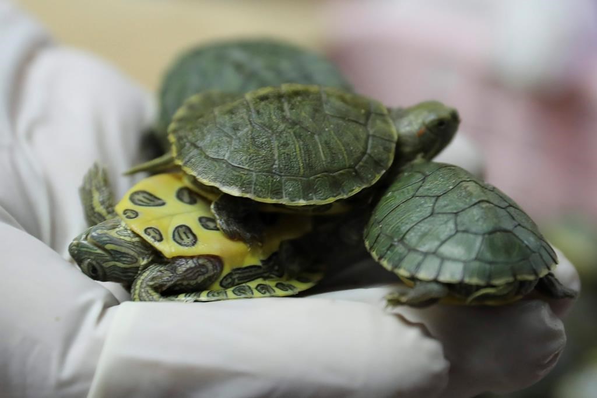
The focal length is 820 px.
Along its longest axis, how long is the green turtle shell at (287, 145), in m? No need to be exact. Digits only.
0.03
Let me know the depth of the upside-down turtle at (183, 246). I need it in m. No need to be exact. Digits only.
0.12
Estimate the true distance between the green turtle shell at (287, 145) and the upside-down turtle at (183, 246). I need it in m. No need to be exact. Digits only.
0.02
